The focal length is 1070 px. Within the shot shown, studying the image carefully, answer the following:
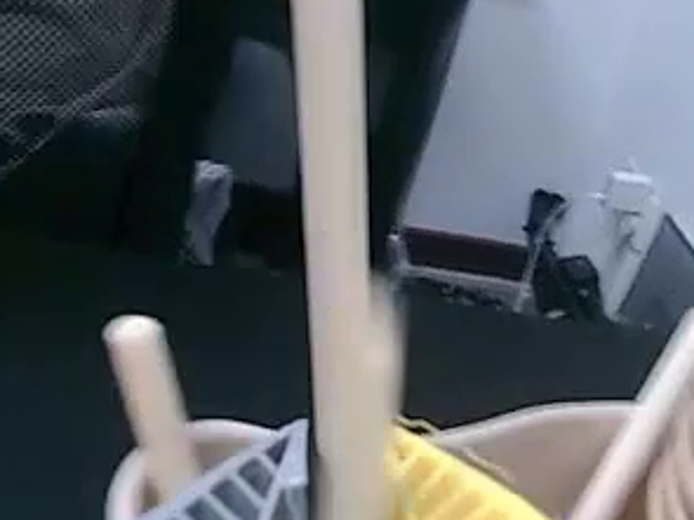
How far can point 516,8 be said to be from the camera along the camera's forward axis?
59.62 inches

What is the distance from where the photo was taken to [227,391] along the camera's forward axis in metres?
0.400

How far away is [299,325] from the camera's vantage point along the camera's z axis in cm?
44.5

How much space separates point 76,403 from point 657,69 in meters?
1.188

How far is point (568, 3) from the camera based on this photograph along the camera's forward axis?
1.502 m

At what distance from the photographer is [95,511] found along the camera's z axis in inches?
13.24

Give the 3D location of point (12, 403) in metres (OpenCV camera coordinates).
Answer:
(-0.113, 0.048, 0.368)

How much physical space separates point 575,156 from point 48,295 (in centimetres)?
130.9

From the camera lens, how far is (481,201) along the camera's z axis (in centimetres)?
169.8

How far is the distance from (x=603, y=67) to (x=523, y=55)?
0.388 ft

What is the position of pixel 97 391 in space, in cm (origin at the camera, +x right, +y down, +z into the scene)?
(-8.8, 4.6, 38.2)

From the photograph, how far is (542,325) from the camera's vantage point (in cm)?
49.3

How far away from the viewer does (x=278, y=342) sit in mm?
432

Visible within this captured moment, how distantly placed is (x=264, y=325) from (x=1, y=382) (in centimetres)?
10.7

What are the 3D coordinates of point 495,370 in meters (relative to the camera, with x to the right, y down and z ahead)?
(0.063, 0.047, 0.455)

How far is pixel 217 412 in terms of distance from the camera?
1.277 ft

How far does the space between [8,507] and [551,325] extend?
26.2 cm
